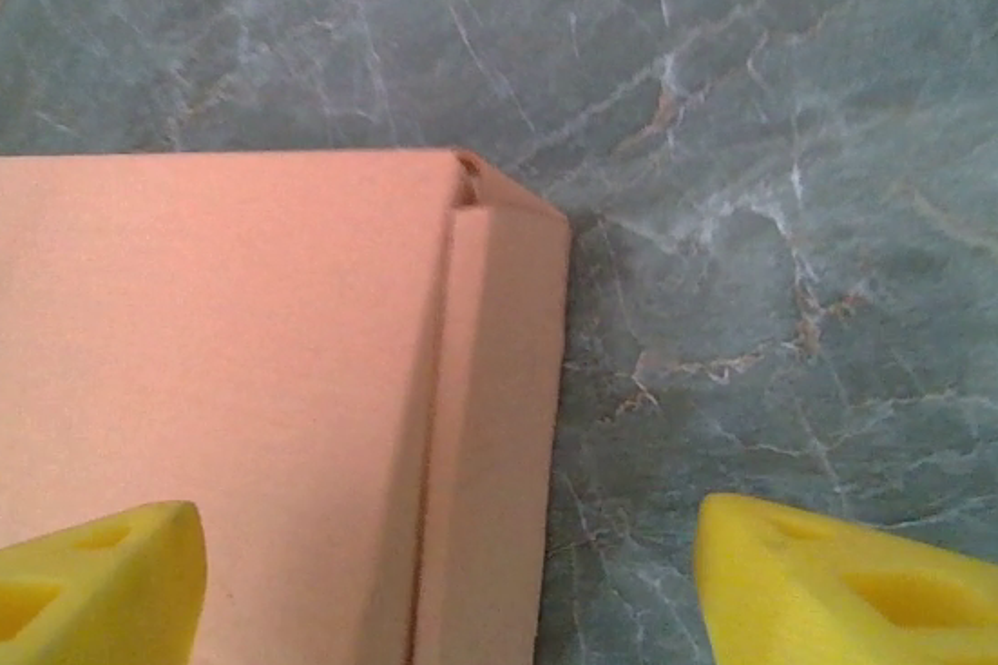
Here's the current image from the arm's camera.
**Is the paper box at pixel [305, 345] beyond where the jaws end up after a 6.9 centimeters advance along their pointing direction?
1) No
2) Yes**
1

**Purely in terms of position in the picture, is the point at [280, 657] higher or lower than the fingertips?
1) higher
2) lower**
2

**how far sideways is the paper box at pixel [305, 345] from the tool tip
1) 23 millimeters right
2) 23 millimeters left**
2

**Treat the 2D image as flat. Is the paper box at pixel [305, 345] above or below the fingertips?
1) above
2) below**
1

